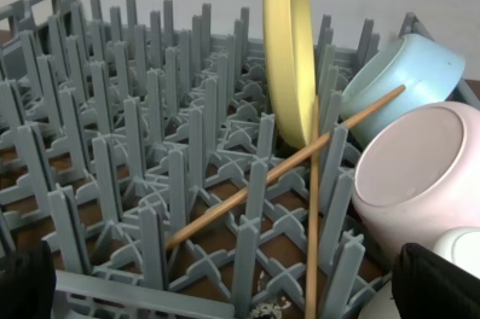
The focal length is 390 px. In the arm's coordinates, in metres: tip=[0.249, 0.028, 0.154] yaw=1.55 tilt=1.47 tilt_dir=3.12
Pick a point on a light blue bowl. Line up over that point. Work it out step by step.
Light blue bowl: pixel (417, 63)
Where the gripper would land: below the image
Offset right in the image ≈ 0.155 m
Offset up in the image ≈ 0.230 m
Image right, in the arm's axes = (cos(yaw), sin(yaw)) = (cos(1.55), sin(1.55)) = (0.021, 1.000)
Image up, in the arm's axes = (-sin(yaw), cos(yaw)) = (-1.000, 0.021)
Move = offset right · image right + offset up · image up = 0.155 · (0.021, 1.000) + 0.230 · (-1.000, 0.021) = (-0.227, 0.160) m
New position = tip + move = (0.249, 0.028) + (-0.227, 0.160) = (0.022, 0.188) m
Distance to move = √((-0.227)² + 0.160²) = 0.278 m
Lined up before moving (within 0.02 m)? 0.278 ≥ 0.02, so no
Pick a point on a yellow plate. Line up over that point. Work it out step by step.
Yellow plate: pixel (288, 38)
Where the gripper would land: below the image
Offset right in the image ≈ 0.042 m
Offset up in the image ≈ 0.192 m
Image right, in the arm's axes = (cos(yaw), sin(yaw)) = (cos(1.55), sin(1.55)) = (0.021, 1.000)
Image up, in the arm's axes = (-sin(yaw), cos(yaw)) = (-1.000, 0.021)
Move = offset right · image right + offset up · image up = 0.042 · (0.021, 1.000) + 0.192 · (-1.000, 0.021) = (-0.191, 0.046) m
New position = tip + move = (0.249, 0.028) + (-0.191, 0.046) = (0.058, 0.074) m
Distance to move = √((-0.191)² + 0.046²) = 0.196 m
Lined up before moving (within 0.02 m)? 0.196 ≥ 0.02, so no
